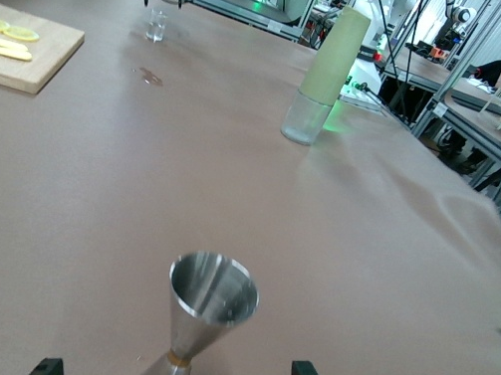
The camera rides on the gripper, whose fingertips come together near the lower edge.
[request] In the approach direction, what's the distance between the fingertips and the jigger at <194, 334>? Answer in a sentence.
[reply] To be level with the jigger at <194, 334>, the gripper must still advance 0.029 meters.
